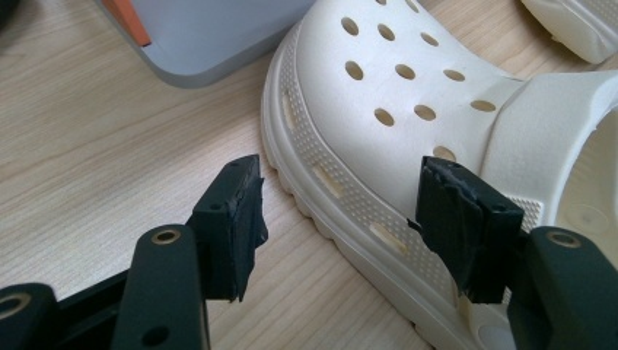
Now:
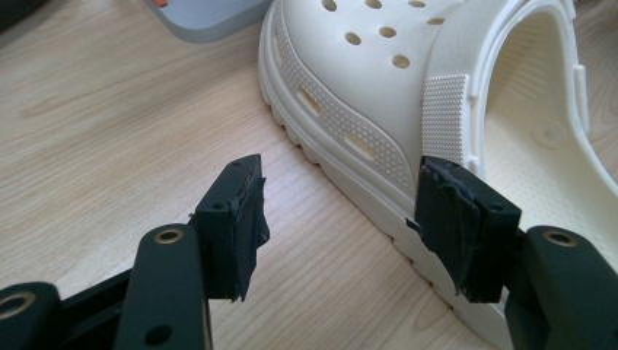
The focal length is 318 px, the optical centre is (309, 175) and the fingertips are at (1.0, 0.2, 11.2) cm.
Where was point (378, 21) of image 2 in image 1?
[413, 96]
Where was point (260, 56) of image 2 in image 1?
[265, 112]
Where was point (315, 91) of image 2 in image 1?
[337, 172]
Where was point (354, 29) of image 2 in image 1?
[386, 106]
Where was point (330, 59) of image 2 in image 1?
[357, 140]
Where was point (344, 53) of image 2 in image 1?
[375, 135]
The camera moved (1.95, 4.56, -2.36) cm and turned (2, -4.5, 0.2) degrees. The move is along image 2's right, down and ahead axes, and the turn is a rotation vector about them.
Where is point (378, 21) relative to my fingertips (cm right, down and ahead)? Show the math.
In image 1: (413, 96)
Lens distortion: small
Corrected for the turn = (413, 96) rotated by (-2, 4.5, -0.2) degrees = (440, 105)
Shift in y = 105 - 21 = 84 px
Pixels from centre = 105 - 175 = -70 px
Depth = (focal length * move down - pixels from centre * move ahead) / shift = (318 * 4.56 - (-70) * (-2.36)) / 84 = (1450.08 - 165.2) / 84 = 1284.88 / 84 = 15.3 cm
Right of the camera = (x - centre x) * depth / focal length = (378 - 309) * 15.3 / 318 = 3.3 cm
Down from the camera = (y - centre y) * depth / focal length = (21 - 175) * 15.3 / 318 = -7.4 cm
From the fingertips = (right, down, depth) - fingertips = (3.3, -7.4, 15.3) - (1.0, 0.2, 11.2) = (2.3, -7.6, 4.1) cm
Would the fingertips close on that exact spot? no
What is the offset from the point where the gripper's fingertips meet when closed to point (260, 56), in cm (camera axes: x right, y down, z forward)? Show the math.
In image 1: (265, 112)
Lens distortion: small
Corrected for the turn = (265, 112) rotated by (-2, 4.5, -0.2) degrees = (290, 124)
Shift in y = 124 - 56 = 68 px
Pixels from centre = 124 - 175 = -51 px
Depth = (focal length * move down - pixels from centre * move ahead) / shift = (318 * 4.56 - (-51) * (-2.36)) / 68 = (1450.08 - 120.36) / 68 = 1329.72 / 68 = 19.6 cm
Right of the camera = (x - centre x) * depth / focal length = (260 - 309) * 19.6 / 318 = -3.0 cm
Down from the camera = (y - centre y) * depth / focal length = (56 - 175) * 19.6 / 318 = -7.3 cm
From the fingertips = (right, down, depth) - fingertips = (-3.0, -7.3, 19.6) - (1.0, 0.2, 11.2) = (-4.0, -7.5, 8.4) cm
Would the fingertips close on that exact spot? no
